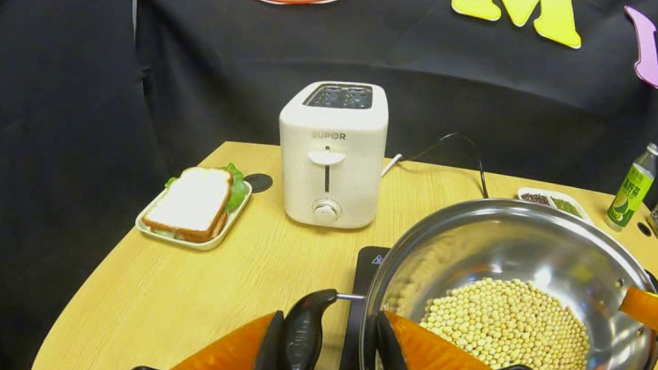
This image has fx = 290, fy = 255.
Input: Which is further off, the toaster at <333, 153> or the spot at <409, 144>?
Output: spot at <409, 144>
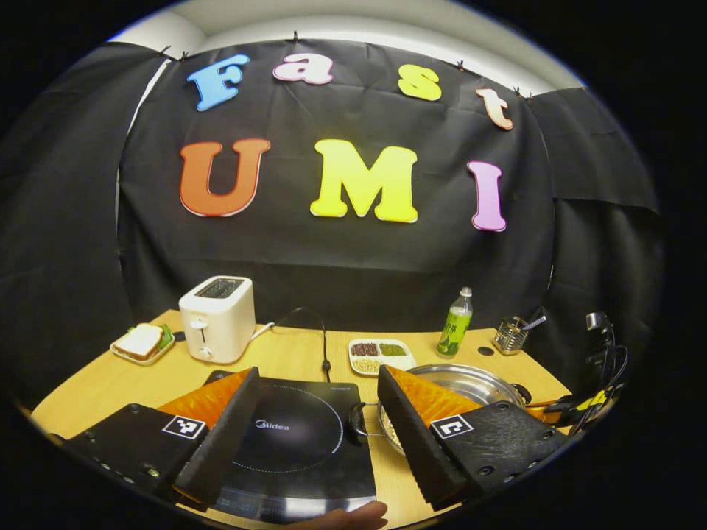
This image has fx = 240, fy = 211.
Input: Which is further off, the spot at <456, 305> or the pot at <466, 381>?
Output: spot at <456, 305>
